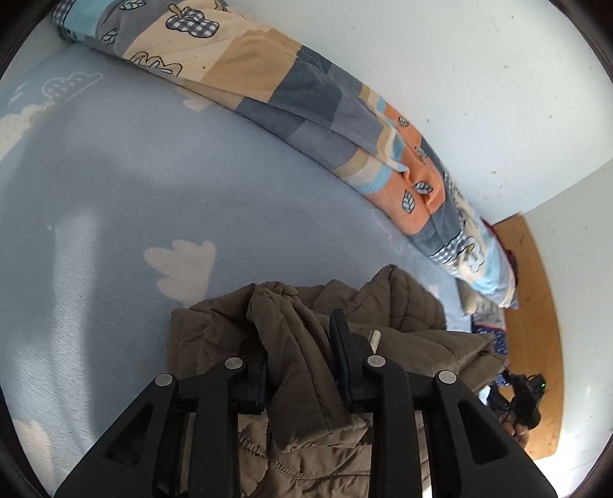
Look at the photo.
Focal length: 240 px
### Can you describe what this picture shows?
A black gripper holds part of a brown quilted garment lying on a blue cloud-patterned sheet, with a bunched-up patchwork-style cover along the far side and another gripper at the right.

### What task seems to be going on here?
A gripper seems to be handling or folding a brown quilted garment on a bed.

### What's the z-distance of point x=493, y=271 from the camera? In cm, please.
approximately 61.6 cm

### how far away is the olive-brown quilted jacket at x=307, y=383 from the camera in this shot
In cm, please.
approximately 7.6 cm

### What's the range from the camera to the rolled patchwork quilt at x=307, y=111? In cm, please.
approximately 34.6 cm

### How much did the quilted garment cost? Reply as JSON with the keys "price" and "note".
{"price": null, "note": "The photo doesn't show what the garment cost, so I can't tell."}

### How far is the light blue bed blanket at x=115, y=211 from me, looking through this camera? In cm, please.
approximately 18.6 cm

